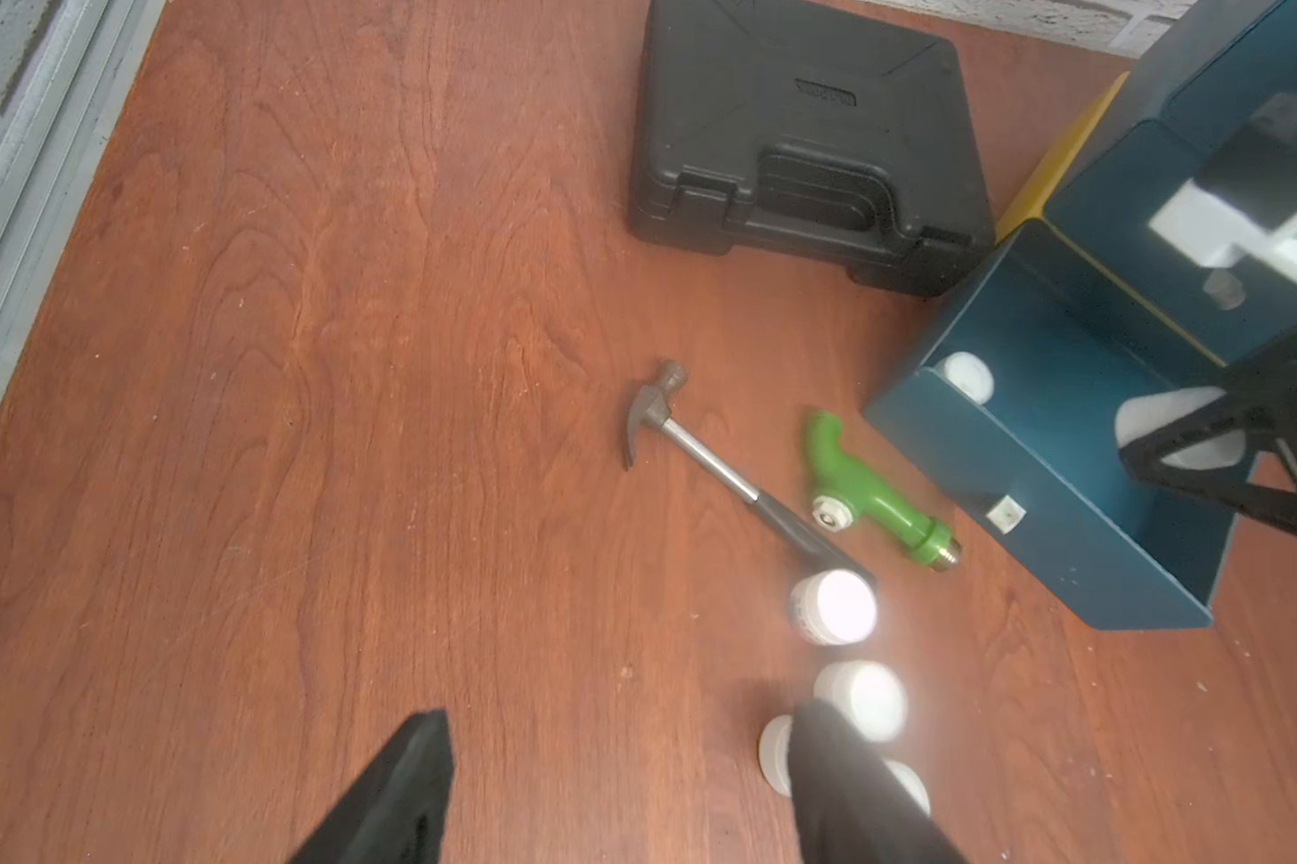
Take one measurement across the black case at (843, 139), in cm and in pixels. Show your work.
Actual size ~ 22.4 cm
Edge pixels: (641, 99), (979, 166)
Size in pixels = sqrt((979 - 641)**2 + (166 - 99)**2) = 345 px
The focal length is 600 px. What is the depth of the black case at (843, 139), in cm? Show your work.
Distance from the camera = focal length * actual size / size in pixels = 600 * 22.4 / 345 = 39.0 cm
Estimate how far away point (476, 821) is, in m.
0.27
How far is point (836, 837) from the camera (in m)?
0.08
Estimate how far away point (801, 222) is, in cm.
37.9
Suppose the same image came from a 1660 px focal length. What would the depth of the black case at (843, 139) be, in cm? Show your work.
Distance from the camera = focal length * actual size / size in pixels = 1660 * 22.4 / 345 = 107.8 cm
